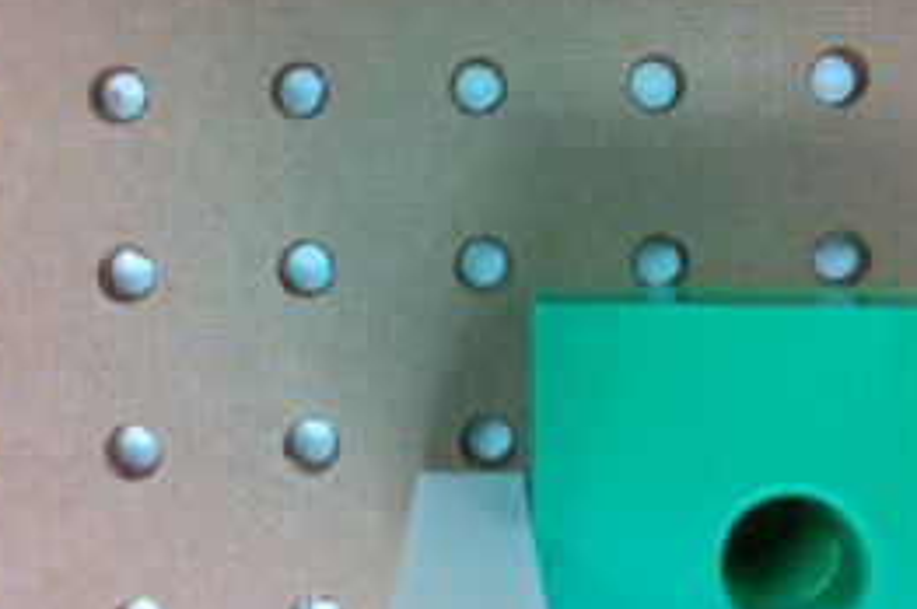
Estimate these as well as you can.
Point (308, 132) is 0cm above the work surface.
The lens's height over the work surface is 15cm.
